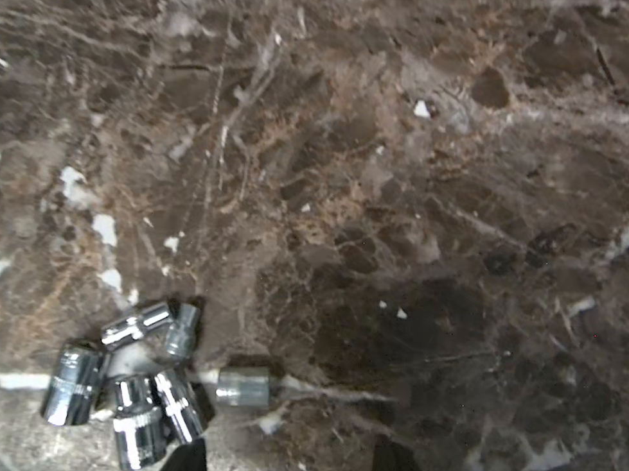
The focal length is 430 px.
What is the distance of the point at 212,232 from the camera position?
0.175m

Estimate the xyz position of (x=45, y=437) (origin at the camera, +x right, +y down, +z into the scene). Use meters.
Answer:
(-0.104, 0.073, 0.164)

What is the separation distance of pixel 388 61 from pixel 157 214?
11.4 centimetres

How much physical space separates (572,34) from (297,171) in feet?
0.429

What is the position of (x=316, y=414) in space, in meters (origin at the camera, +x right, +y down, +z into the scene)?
(0.000, 0.064, 0.171)

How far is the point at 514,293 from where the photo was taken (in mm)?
180

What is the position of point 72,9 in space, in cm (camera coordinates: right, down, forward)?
(-10.6, -9.3, 17.8)

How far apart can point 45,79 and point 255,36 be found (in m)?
0.092

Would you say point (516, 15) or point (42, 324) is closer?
point (42, 324)

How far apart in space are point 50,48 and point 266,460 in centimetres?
18.3

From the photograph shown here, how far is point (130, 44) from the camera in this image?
17.9 centimetres

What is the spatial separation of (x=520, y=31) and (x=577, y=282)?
0.101 meters

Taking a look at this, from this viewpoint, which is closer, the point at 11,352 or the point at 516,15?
the point at 11,352

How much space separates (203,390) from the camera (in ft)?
0.557

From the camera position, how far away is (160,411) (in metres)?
0.158

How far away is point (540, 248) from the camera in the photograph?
18.2cm

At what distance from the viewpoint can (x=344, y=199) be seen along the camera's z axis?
0.179m

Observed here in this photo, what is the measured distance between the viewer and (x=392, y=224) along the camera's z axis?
179 millimetres

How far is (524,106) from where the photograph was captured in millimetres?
187

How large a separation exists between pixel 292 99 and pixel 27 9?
0.403ft
